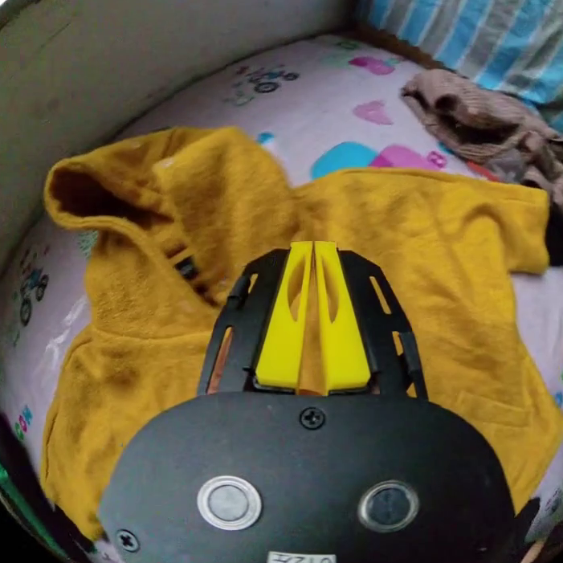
**Question:** What's the depth to point (372, 94)? Round it.
**Answer:** approximately 16 inches

**Question:** What's the 3D distance point (157, 277) to point (471, 252)? Round it.
**Answer:** approximately 16 inches

**Question:** Roughly how far is point (441, 323) from point (282, 208) in the actual scene? Round it.
**Answer:** approximately 9 inches

**Question:** What's the depth to point (495, 294)? Round it.
**Answer:** approximately 9 inches

**Question:** From where this photo was taken, how far away is point (470, 274)? Round it.
**Answer:** approximately 9 inches

**Question:** Would point (471, 252) be more than 4 inches from the camera in this shot? (yes/no)
**Answer:** yes

**Question:** Point (157, 277) is how far from the camera? Round it.
**Answer:** approximately 10 inches

